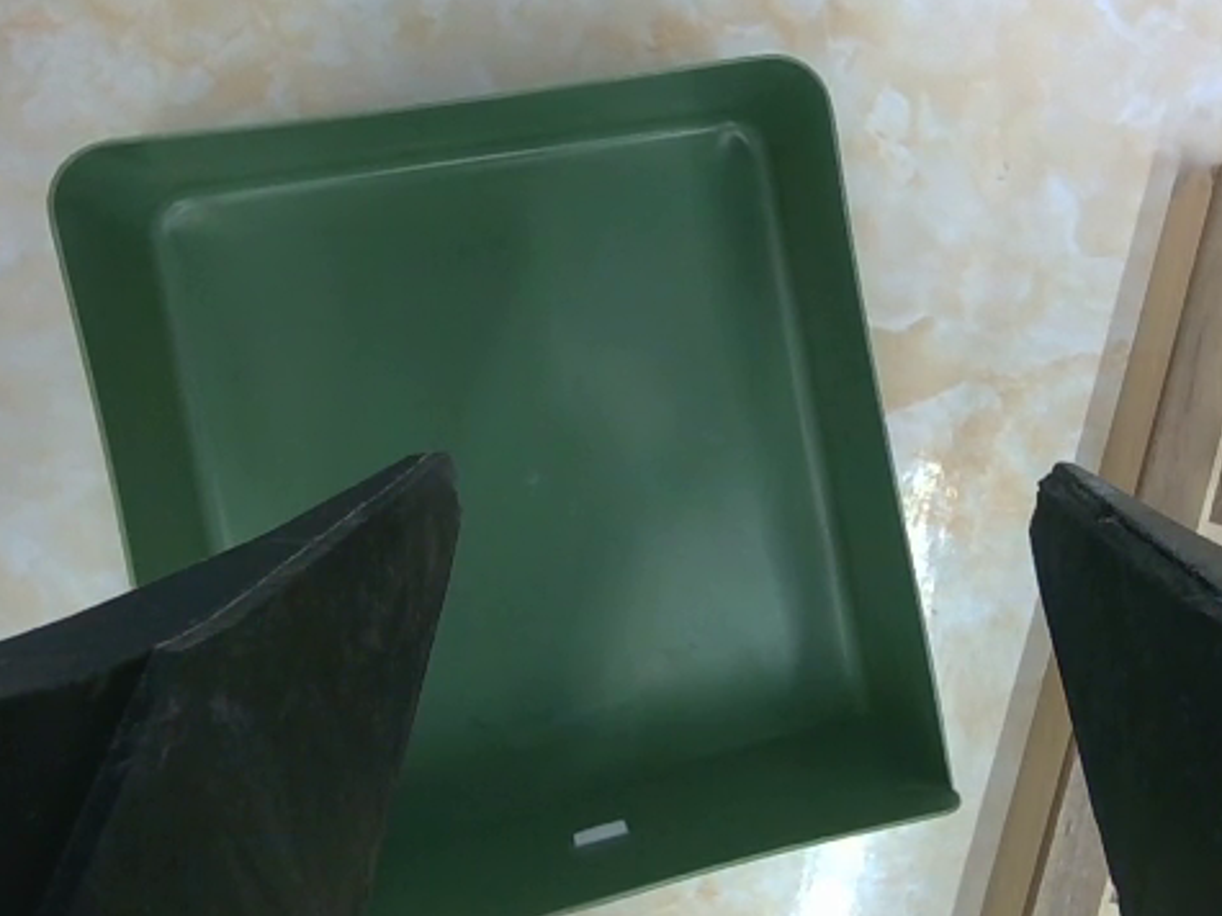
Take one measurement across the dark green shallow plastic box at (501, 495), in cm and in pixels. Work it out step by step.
True span ≈ 20.0 cm
Edge pixels: (431, 108), (577, 908)
Span in the image = √((577 - 431)² + (908 - 108)²) = 813 px
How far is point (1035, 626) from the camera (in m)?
0.33
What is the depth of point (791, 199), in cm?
29.7
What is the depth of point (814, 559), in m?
0.31
